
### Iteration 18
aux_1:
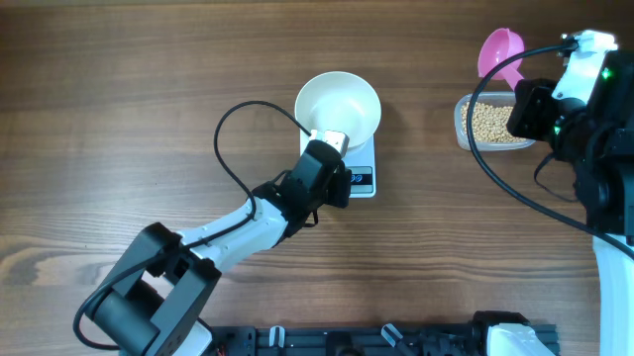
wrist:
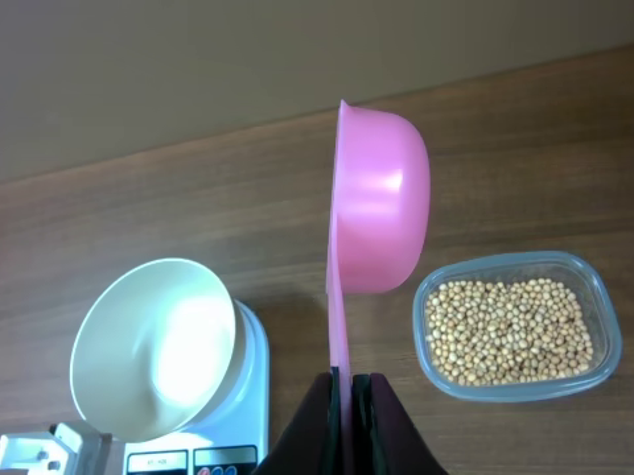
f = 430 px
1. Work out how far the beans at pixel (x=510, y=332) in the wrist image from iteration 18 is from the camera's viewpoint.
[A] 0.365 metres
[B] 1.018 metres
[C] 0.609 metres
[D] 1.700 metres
A

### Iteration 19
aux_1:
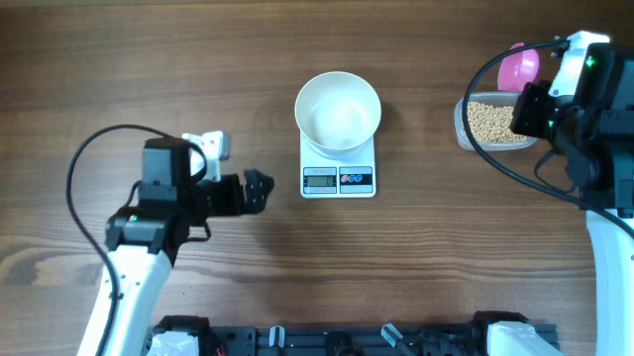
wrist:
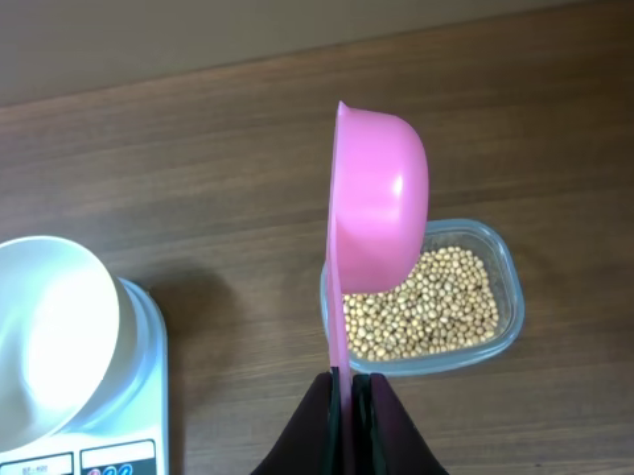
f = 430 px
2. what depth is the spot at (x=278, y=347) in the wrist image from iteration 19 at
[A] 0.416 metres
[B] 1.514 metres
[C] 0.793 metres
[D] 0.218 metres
A
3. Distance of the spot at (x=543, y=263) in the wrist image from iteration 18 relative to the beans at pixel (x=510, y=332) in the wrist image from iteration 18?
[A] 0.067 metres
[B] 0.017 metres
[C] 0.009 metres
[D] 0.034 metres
A
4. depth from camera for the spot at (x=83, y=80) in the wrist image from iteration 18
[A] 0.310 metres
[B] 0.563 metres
B
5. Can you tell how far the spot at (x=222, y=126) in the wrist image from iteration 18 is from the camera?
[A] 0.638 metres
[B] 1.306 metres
A
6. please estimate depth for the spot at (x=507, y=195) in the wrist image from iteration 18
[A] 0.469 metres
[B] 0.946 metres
A
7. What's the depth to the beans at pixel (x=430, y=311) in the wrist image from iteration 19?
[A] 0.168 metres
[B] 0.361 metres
B
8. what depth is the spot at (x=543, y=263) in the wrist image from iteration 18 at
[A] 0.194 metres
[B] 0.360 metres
B
